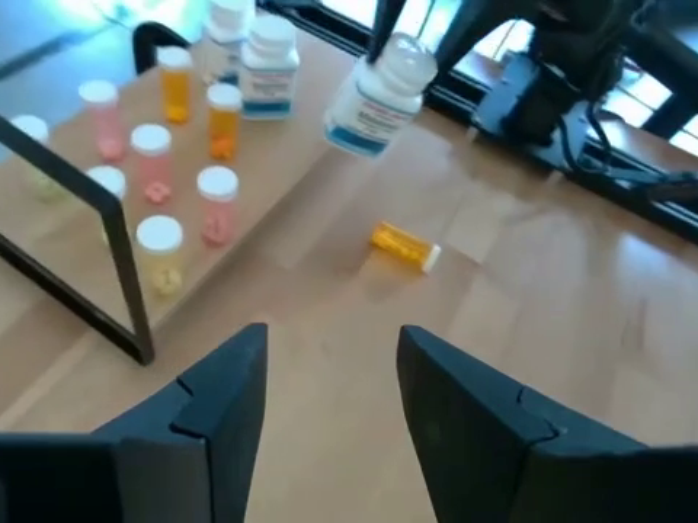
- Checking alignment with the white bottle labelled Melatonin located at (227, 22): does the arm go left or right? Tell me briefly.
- From what I can see, left.
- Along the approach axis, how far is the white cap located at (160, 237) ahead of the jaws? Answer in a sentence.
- That'd be 18.2 cm.
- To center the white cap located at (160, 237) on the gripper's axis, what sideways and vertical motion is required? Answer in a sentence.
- In the gripper frame, pointing the fingers straight at the white cap located at (160, 237) calls for a shift of 9.1 cm left and 2.7 cm down.
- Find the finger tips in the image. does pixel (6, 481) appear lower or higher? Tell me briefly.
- Pixel (6, 481) is lower in the image.
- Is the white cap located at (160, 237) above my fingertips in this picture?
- Yes.
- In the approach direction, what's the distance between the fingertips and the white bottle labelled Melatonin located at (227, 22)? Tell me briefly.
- About 36.9 cm.
